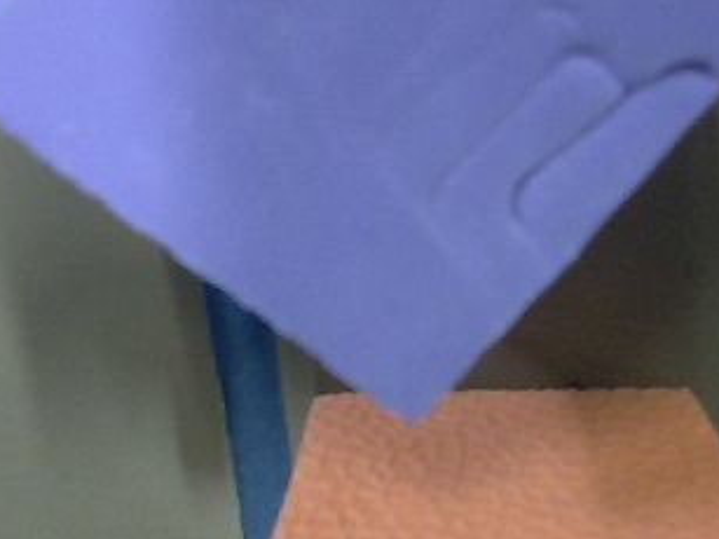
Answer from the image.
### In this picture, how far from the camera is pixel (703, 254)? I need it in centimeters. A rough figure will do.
17 cm

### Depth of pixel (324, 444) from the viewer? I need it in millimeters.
151 mm

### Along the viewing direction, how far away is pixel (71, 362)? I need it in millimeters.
177 mm

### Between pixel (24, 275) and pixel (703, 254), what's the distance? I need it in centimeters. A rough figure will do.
11 cm

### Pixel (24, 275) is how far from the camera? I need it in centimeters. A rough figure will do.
17 cm

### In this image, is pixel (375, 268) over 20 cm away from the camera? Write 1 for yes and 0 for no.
0

